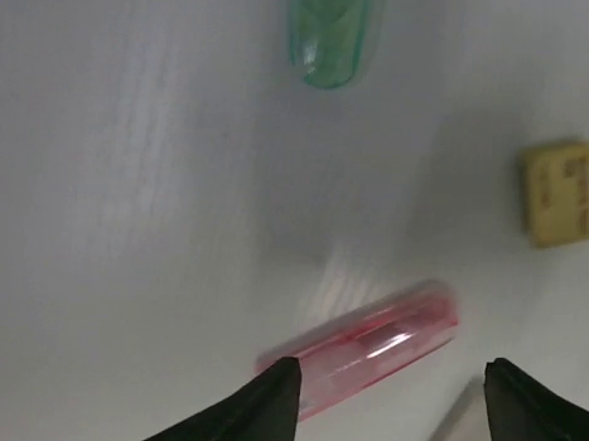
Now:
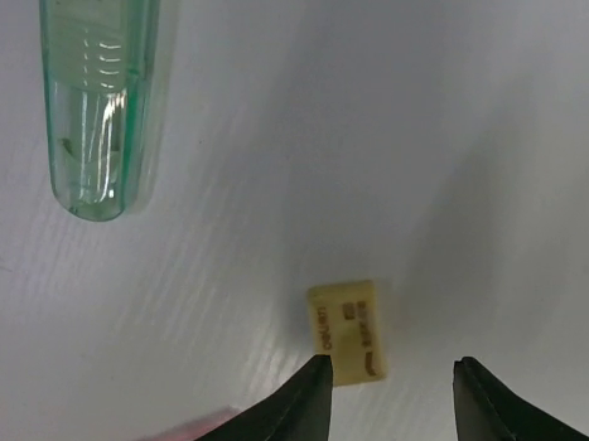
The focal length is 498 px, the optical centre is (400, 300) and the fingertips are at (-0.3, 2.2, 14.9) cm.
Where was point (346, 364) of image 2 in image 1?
[558, 224]
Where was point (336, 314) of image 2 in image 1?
[557, 171]
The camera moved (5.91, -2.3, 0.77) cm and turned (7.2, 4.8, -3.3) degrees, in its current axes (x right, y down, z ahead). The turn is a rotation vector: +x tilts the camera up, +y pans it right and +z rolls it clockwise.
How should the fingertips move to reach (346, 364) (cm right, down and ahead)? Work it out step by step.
Same point in image 1: (558, 224)
Lens distortion: small
Corrected for the turn = (558, 224) rotated by (-7.2, -4.8, 3.3) degrees = (514, 296)
Parallax in x = 514 - 346 = 168 px
Pixels from centre = 514 - 400 = 114 px
Depth = (focal length * move right - pixels from centre * move ahead) / parallax = (498 * 5.91 - 114 * 0.77) / 168 = (2943.18 - 87.78) / 168 = 2855.4 / 168 = 17.0 cm
Right of the camera = (x - centre x) * depth / focal length = (346 - 400) * 17.0 / 498 = -1.8 cm
Down from the camera = (y - centre y) * depth / focal length = (364 - 300) * 17.0 / 498 = 2.2 cm
From the fingertips = (right, down, depth) - fingertips = (-1.8, 2.2, 17.0) - (-0.3, 2.2, 14.9) = (-1.5, 0.0, 2.1) cm
Between the fingers? maybe
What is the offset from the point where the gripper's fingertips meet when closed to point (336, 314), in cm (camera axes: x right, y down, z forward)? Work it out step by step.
Same point in image 1: (557, 171)
Lens distortion: small
Corrected for the turn = (557, 171) rotated by (-7.2, -4.8, 3.3) degrees = (514, 246)
Parallax in x = 514 - 336 = 178 px
Pixels from centre = 514 - 400 = 114 px
Depth = (focal length * move right - pixels from centre * move ahead) / parallax = (498 * 5.91 - 114 * 0.77) / 178 = (2943.18 - 87.78) / 178 = 2855.4 / 178 = 16.0 cm
Right of the camera = (x - centre x) * depth / focal length = (336 - 400) * 16.0 / 498 = -2.1 cm
Down from the camera = (y - centre y) * depth / focal length = (314 - 300) * 16.0 / 498 = 0.4 cm
From the fingertips = (right, down, depth) - fingertips = (-2.1, 0.4, 16.0) - (-0.3, 2.2, 14.9) = (-1.8, -1.8, 1.1) cm
Between the fingers? no
